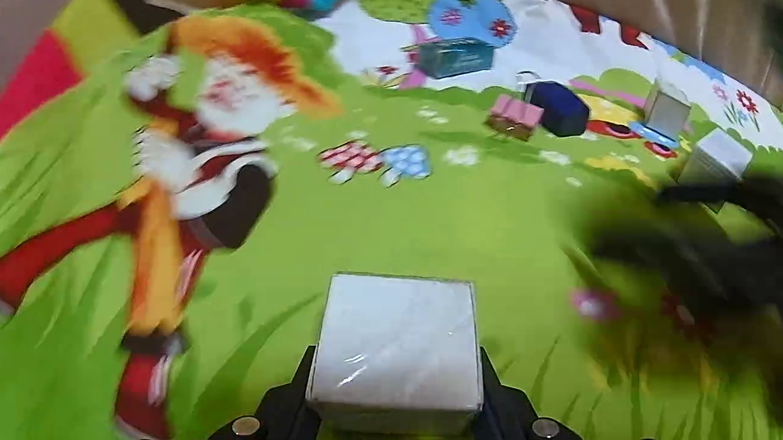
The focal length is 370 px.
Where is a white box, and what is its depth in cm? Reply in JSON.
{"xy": [397, 346], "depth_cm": 9.2}
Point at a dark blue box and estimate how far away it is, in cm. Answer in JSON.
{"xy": [560, 109], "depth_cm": 21.8}
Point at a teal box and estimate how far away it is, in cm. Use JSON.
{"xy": [454, 58], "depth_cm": 28.2}
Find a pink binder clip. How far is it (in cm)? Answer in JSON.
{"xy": [515, 118], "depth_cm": 22.0}
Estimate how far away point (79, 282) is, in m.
0.107
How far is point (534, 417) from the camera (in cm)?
8.0
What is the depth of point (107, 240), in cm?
12.2
